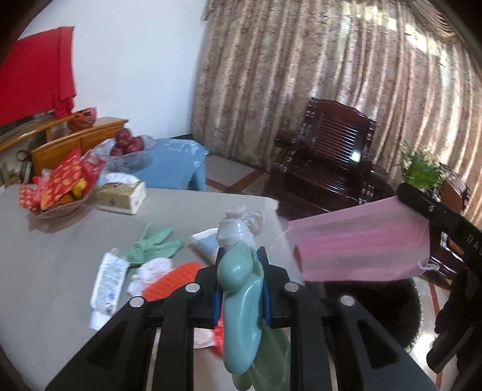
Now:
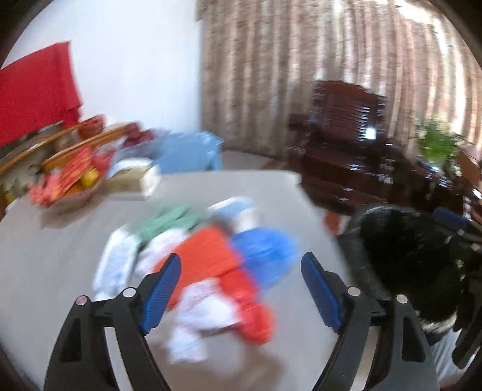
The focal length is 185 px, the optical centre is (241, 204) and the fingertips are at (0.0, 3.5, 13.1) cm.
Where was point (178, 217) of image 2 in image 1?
[163, 240]
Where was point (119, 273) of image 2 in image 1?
[112, 294]
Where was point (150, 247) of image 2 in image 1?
[141, 272]
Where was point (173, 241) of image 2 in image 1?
[162, 268]
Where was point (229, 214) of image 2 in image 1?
[211, 246]
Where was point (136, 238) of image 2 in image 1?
[126, 260]
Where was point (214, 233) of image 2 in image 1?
[197, 266]
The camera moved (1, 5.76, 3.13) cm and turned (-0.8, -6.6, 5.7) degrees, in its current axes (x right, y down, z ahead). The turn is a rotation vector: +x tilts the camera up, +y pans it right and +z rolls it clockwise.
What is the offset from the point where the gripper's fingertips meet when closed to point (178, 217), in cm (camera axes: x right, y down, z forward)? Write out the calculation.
Match in image 1: (163, 240)
Lens distortion: too large to triangulate
Estimated depth ≈ 33.9 cm
Right of the camera ≈ -12.1 cm
Down from the camera ≈ 2.4 cm
Offset = (right, down, depth) − fingertips = (-12.1, 2.4, 33.9) − (0.0, 3.5, 13.1) = (-12.1, -1.1, 20.8) cm
Would closing now pinch that exact spot? no
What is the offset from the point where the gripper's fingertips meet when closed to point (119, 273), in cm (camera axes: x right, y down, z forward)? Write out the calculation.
Match in image 1: (112, 294)
Lens distortion: too large to triangulate
Estimated depth ≈ 20.8 cm
Right of the camera ≈ -17.4 cm
Down from the camera ≈ 9.9 cm
Offset = (right, down, depth) − fingertips = (-17.4, 9.9, 20.8) − (0.0, 3.5, 13.1) = (-17.4, 6.4, 7.7) cm
Would closing now pinch that exact spot? no
